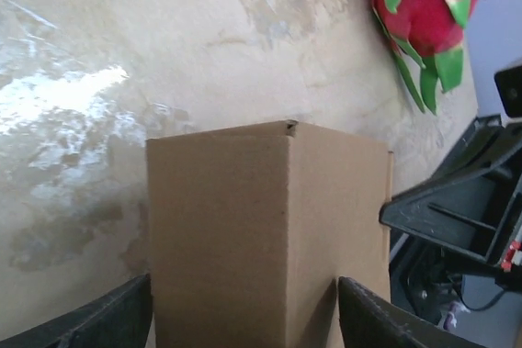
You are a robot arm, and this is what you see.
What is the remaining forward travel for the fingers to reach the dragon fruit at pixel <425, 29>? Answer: 26.0 cm
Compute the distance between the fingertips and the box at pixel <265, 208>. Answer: 6.0 cm
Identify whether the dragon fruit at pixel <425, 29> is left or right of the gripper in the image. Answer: right
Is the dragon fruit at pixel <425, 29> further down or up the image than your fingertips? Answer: up
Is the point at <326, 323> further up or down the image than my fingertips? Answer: down
